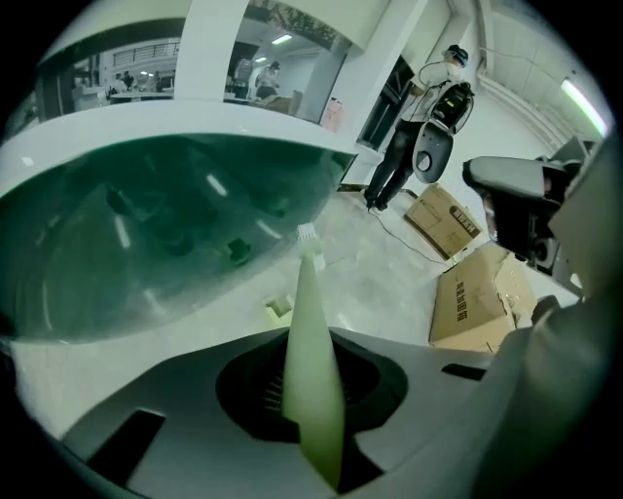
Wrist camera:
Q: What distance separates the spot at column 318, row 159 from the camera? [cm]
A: Approx. 24.3 centimeters
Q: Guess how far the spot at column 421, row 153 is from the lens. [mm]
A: Approx. 826 millimeters
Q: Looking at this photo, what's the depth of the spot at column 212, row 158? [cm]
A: Approx. 12.1 centimeters
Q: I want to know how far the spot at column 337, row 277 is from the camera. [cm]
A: Approx. 72.9 centimeters
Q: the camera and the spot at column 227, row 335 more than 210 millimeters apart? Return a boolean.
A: True
